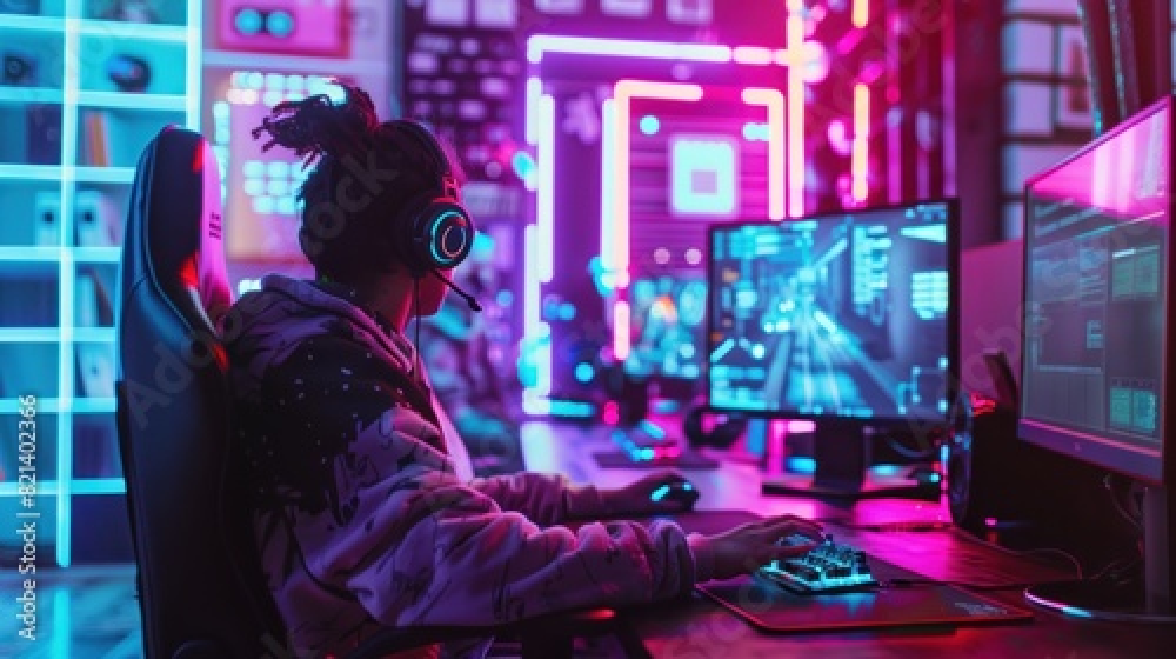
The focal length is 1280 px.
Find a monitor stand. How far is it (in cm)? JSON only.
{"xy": [852, 469], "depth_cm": 229.6}
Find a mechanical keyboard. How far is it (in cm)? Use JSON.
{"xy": [822, 568], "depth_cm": 157.3}
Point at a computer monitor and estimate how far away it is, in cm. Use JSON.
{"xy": [838, 335], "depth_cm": 225.4}
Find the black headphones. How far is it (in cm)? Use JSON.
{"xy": [431, 215], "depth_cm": 164.3}
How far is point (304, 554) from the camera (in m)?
1.498
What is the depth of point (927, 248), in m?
2.156
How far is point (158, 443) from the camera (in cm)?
149.1
